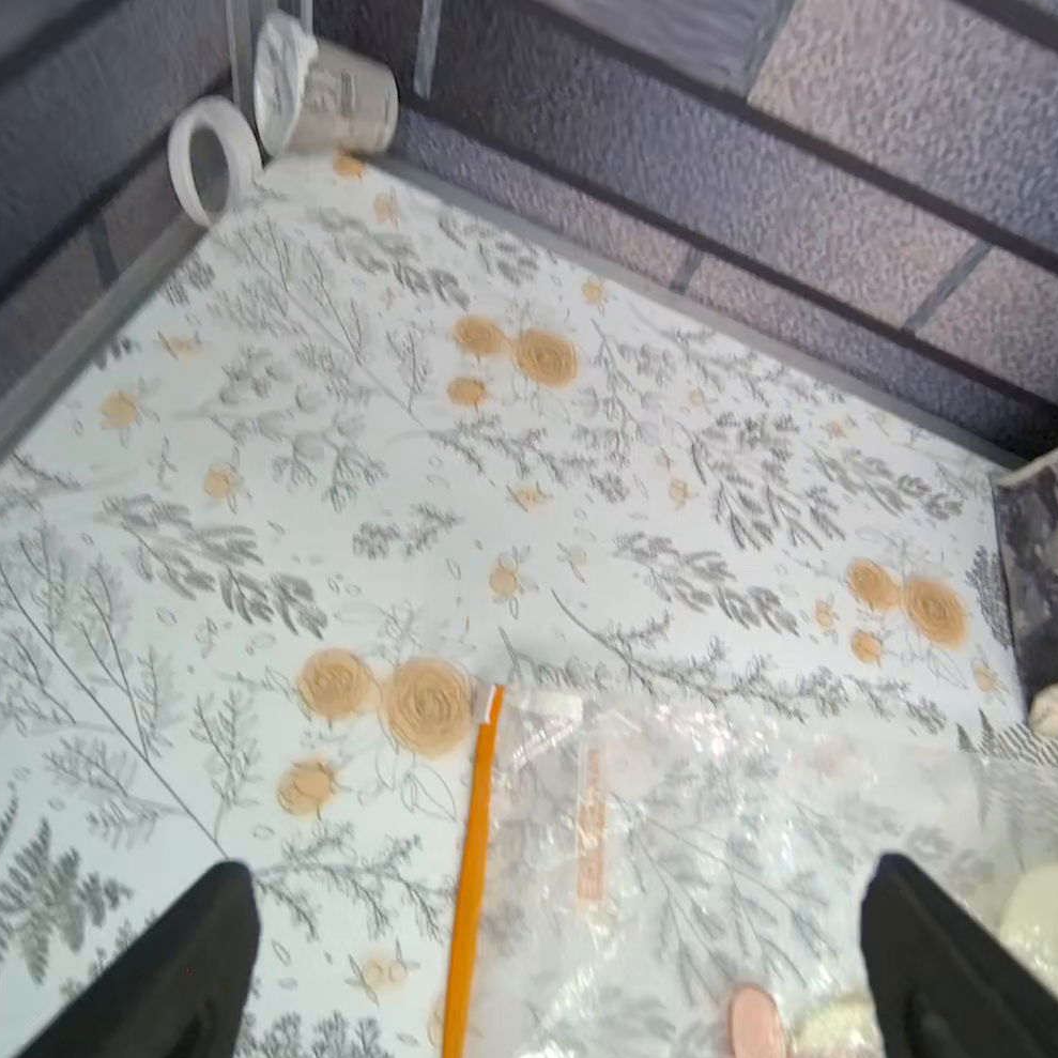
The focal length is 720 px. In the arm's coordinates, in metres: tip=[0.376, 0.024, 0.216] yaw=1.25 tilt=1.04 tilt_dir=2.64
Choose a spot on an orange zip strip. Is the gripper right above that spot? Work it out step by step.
Orange zip strip: at (470, 847)
Spot straight below the gripper: (383, 928)
Offset right in the image ≈ 0.031 m
Offset up in the image ≈ 0.026 m
Image right, in the arm's axes = (cos(yaw), sin(yaw)) = (cos(1.25), sin(1.25)) = (0.315, 0.949)
Image up, in the arm's axes = (-sin(yaw), cos(yaw)) = (-0.949, 0.315)
Move = offset right × image right + offset up × image up = 0.031 × (0.315, 0.949) + 0.026 × (-0.949, 0.315) = (-0.015, 0.038) m
Target = tip + move = (0.376, 0.024) + (-0.015, 0.038) = (0.361, 0.062) m
Length of the move = √((-0.015)² + 0.038²) = 0.041 m
Lined up (within 0.02 m)? 0.041 ≥ 0.02, so no
